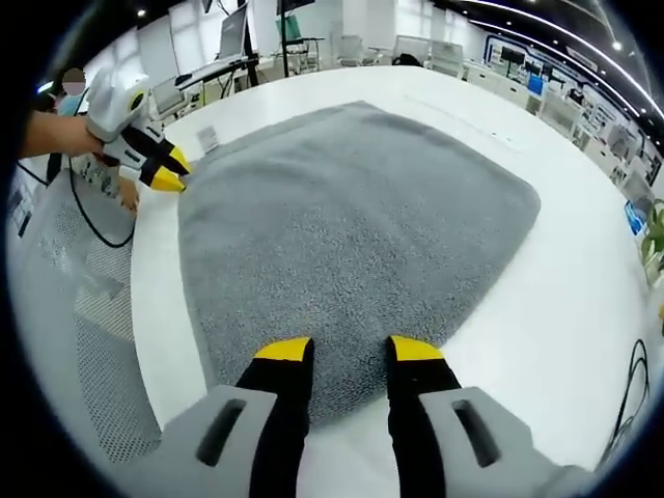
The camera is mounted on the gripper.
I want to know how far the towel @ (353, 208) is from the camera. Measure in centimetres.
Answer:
19 centimetres
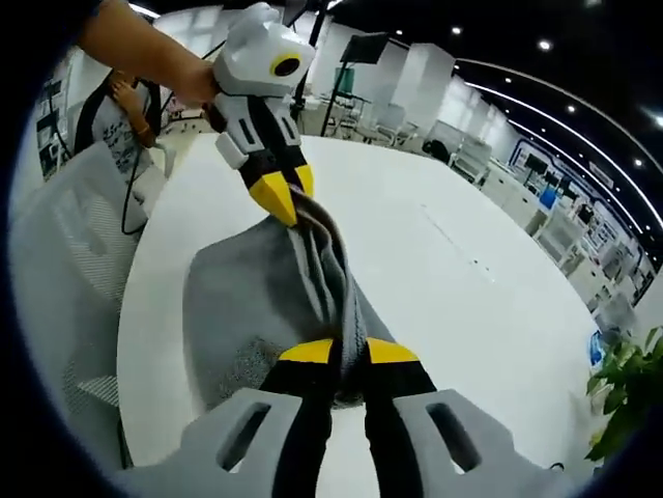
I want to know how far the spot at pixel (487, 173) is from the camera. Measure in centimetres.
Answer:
230 centimetres
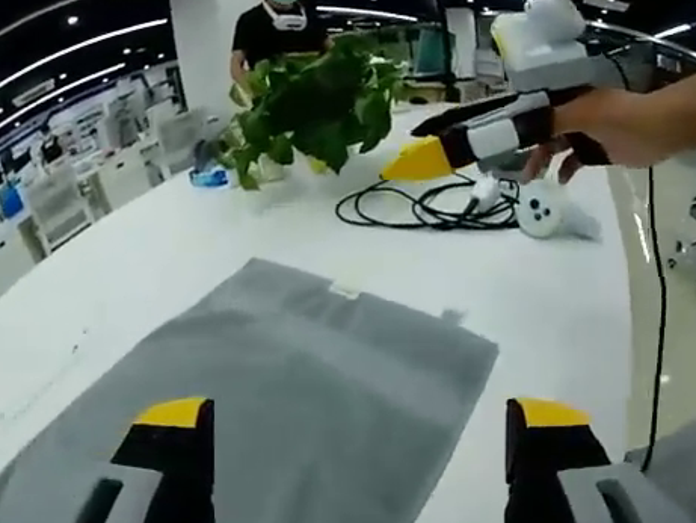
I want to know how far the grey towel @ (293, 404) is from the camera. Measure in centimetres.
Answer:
26 centimetres
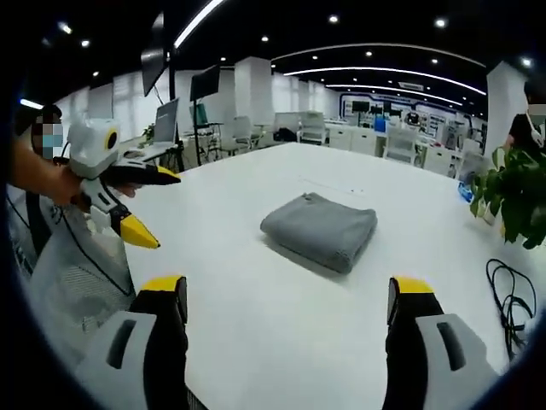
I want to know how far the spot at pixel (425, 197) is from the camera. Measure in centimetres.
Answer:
48 centimetres
